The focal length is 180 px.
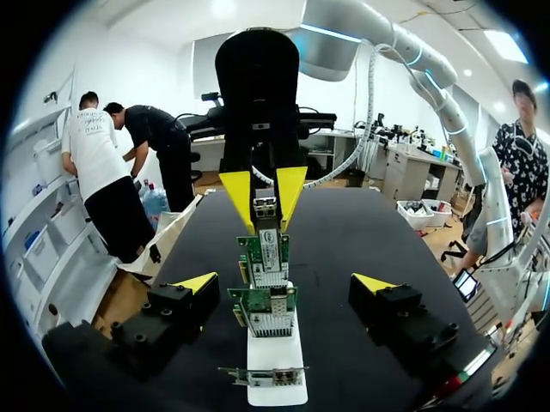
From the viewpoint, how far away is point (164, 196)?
1579 millimetres

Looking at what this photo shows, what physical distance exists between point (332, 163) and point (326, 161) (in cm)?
12.0

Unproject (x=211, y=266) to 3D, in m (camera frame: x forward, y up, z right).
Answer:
(0.358, -0.122, -0.155)

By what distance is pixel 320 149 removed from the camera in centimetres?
258.7

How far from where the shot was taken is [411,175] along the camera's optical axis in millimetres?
1557

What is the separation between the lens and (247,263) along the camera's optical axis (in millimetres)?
238

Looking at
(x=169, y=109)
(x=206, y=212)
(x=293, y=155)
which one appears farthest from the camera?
(x=169, y=109)

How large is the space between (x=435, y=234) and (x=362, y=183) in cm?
121.9

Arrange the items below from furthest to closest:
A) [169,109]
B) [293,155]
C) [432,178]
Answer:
[169,109]
[432,178]
[293,155]

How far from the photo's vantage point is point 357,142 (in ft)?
7.795

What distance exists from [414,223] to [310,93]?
2305mm

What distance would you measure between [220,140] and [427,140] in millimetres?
3151

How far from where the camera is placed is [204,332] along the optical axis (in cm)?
22.8

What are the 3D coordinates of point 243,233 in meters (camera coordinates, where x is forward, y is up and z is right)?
(0.458, -0.059, -0.103)

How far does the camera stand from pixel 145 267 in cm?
57.3

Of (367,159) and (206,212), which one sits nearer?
(206,212)

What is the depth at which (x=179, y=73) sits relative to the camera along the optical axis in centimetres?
207.0

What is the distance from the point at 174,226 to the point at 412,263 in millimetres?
844

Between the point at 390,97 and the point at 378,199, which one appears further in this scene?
the point at 390,97

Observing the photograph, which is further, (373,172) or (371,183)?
(371,183)

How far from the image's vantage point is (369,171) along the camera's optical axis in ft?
7.539

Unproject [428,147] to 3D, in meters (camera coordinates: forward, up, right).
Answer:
(2.050, 0.997, 2.294)

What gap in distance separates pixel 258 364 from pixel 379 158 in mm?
2442
